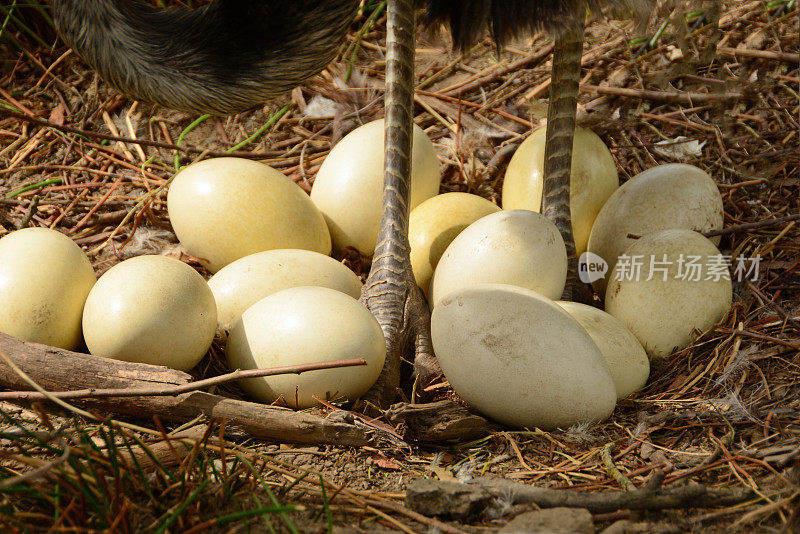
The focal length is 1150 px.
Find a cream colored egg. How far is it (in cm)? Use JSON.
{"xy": [521, 358], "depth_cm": 73.6}
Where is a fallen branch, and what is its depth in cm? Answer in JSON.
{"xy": [571, 499], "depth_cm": 63.4}
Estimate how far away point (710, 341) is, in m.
0.830
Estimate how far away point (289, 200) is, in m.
0.906
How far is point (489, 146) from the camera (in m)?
1.082
